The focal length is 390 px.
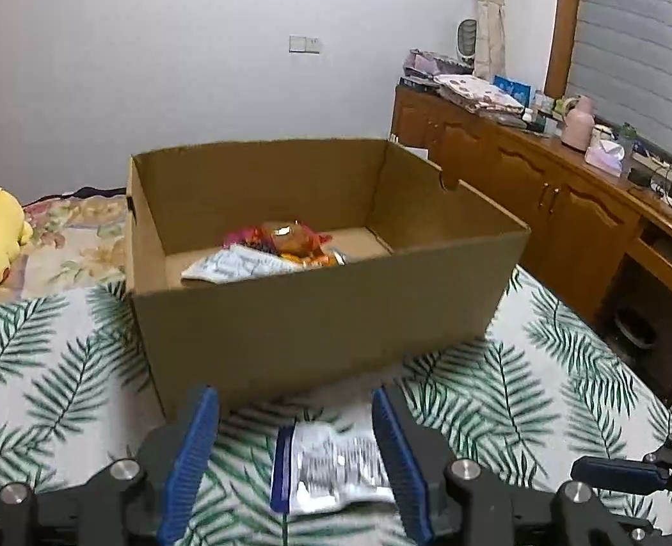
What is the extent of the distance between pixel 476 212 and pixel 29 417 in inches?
16.93

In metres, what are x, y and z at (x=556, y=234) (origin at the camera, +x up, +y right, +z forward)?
(0.160, 0.881, 1.385)

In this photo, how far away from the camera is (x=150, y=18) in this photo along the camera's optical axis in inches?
53.82

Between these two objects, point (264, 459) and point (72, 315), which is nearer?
point (264, 459)

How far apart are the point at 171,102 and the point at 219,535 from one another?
191.7 centimetres

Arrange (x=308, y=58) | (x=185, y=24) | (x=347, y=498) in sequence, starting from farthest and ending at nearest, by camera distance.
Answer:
(x=308, y=58), (x=185, y=24), (x=347, y=498)

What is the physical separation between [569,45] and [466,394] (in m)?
2.001

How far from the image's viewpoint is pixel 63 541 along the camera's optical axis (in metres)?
0.053

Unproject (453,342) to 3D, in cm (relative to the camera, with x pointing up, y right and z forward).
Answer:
(-6.5, 11.2, 35.7)

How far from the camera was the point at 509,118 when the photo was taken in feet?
5.179

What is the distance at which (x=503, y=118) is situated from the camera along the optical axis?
1.579m

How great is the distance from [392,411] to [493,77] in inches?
86.38

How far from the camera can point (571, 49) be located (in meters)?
1.472

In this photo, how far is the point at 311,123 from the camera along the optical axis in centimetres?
207.5

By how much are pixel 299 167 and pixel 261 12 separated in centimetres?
165.5

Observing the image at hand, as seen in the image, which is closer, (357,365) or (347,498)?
(347,498)

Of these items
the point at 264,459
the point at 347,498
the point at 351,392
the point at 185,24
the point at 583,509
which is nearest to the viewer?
the point at 583,509

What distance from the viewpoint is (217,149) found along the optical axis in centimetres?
38.5

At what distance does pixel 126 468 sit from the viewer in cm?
6.9

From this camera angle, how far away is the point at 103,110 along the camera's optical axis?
59.64 inches

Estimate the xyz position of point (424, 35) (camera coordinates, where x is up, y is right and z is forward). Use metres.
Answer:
(1.410, 0.554, 1.994)

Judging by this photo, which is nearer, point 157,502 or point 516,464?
point 157,502

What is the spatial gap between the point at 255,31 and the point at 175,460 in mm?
2017
